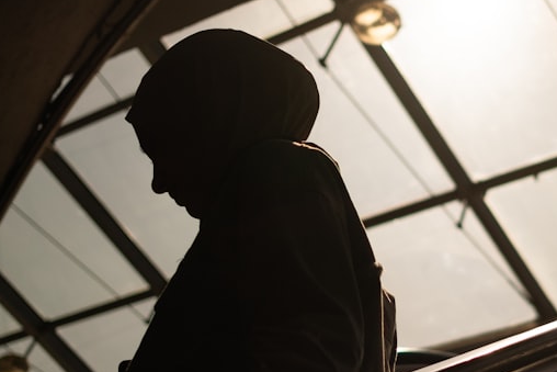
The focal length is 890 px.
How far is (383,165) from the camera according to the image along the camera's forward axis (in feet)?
36.6

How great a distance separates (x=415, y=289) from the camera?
12.0 m

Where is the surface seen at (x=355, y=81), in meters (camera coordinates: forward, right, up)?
(10.60, 0.92, 1.22)

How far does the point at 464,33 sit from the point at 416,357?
23.6 feet

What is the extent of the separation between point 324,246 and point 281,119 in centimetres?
54

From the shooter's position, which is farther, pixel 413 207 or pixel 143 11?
pixel 413 207

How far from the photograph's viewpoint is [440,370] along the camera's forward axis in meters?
1.80

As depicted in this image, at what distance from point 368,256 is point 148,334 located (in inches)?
20.5

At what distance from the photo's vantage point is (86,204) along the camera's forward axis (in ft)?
39.9

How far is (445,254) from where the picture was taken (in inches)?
454

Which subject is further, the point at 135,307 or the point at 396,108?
the point at 135,307

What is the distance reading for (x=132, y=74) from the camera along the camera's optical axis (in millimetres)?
11076

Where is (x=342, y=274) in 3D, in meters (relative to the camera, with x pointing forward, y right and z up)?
(1.79, 0.13, -0.18)

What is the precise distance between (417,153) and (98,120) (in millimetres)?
4005

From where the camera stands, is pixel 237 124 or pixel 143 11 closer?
pixel 237 124

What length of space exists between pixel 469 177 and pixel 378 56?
1.91 metres

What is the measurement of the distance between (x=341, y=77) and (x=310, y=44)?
0.53m

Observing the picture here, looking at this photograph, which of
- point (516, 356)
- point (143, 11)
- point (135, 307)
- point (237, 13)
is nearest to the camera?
point (516, 356)

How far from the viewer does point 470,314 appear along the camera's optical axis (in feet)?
39.5

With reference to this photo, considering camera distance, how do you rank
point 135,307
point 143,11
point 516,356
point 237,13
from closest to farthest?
point 516,356 → point 143,11 → point 237,13 → point 135,307

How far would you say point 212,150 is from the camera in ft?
7.24

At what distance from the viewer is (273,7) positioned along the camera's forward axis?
10.3 m

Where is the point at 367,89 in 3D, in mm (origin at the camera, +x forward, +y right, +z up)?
(10618, 1060, 1137)
